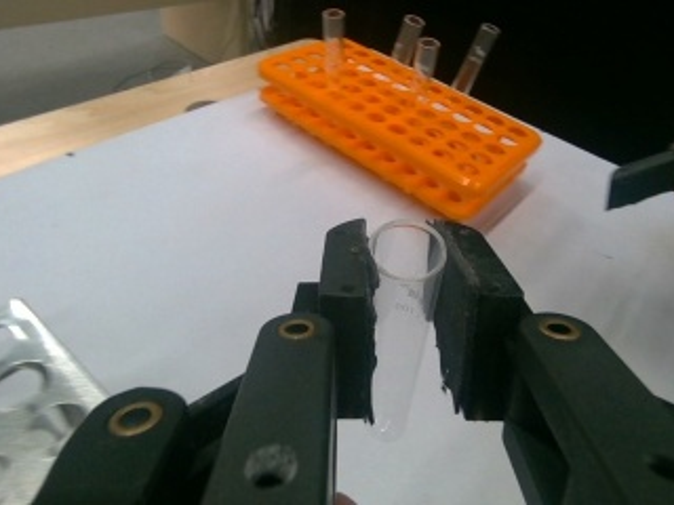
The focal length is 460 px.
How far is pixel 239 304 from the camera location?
0.28 meters

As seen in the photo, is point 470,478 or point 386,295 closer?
point 386,295

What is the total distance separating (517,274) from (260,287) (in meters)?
0.19

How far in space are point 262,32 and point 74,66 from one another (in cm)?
76.5

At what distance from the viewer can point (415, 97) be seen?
41.1 cm

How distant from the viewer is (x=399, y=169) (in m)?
0.38

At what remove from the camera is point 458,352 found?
0.277ft

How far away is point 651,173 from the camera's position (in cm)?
24.7

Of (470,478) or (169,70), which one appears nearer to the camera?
(470,478)

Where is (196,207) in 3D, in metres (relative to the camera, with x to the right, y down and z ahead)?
(-0.103, -0.034, 0.341)

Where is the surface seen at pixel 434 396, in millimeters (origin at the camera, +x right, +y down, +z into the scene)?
(55, 81, 256)

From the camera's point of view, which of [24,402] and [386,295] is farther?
[24,402]

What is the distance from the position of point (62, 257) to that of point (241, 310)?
0.12m

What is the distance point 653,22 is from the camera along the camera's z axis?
30.75 inches

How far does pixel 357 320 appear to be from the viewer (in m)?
0.08

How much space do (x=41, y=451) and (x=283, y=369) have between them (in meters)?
0.12

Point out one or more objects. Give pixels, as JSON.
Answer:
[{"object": "clear test tube", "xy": [403, 316]}]

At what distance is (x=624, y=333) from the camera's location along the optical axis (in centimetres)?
30.6
